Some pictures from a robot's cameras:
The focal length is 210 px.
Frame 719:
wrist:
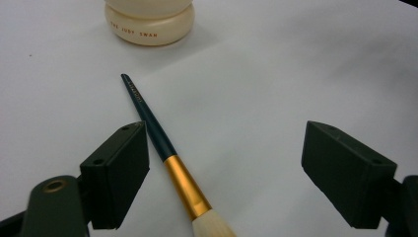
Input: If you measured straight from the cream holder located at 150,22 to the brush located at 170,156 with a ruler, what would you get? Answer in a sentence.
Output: They're about 14.2 centimeters apart.
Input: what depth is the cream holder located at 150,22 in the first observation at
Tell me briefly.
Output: Maybe 21.6 centimeters.
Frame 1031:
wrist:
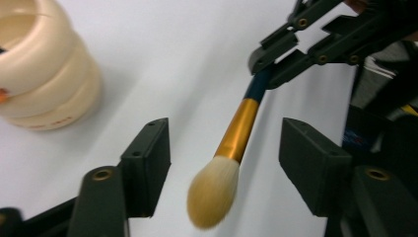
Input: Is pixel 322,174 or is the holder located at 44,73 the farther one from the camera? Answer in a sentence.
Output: The holder located at 44,73 is deeper.
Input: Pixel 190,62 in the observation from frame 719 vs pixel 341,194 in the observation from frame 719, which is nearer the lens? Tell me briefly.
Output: pixel 341,194 in the observation from frame 719
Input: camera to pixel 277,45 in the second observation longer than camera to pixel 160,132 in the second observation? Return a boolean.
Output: true
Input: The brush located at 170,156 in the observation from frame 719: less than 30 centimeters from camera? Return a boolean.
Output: true
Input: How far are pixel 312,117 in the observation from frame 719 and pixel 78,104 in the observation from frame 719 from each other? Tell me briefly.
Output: Just about 21.6 centimeters.
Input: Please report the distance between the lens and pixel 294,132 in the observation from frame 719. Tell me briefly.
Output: 19.5 centimeters or so.
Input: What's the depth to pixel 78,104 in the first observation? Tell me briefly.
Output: Roughly 18.5 centimeters.
